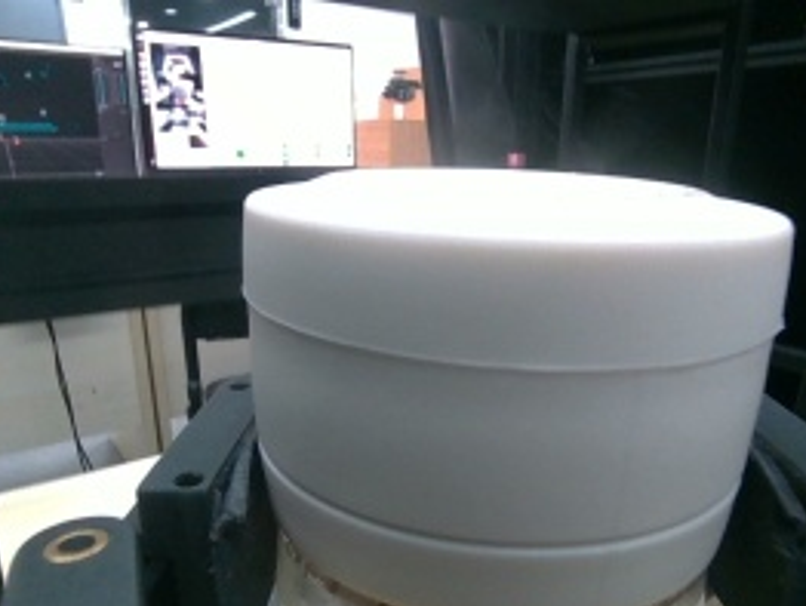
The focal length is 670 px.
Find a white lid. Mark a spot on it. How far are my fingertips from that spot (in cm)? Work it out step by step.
Where the fingertips would meet: at (472, 413), depth ≈ 11.4 cm
White lid: at (512, 284), depth ≈ 5.6 cm
Ahead = object depth - fingertip depth = 5.6 - 11.4 = -5.8 cm
Right of the fingertips ≈ -0.2 cm
Down from the fingertips ≈ -1.4 cm
Total distance = sqrt(ahead^2 + right^2 + down^2) = sqrt((-5.8)^2 + (-0.2)^2 + (-1.4)^2) = 6.0 cm
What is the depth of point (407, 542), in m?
0.07
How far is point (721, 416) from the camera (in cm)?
6.7
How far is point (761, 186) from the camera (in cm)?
127.5
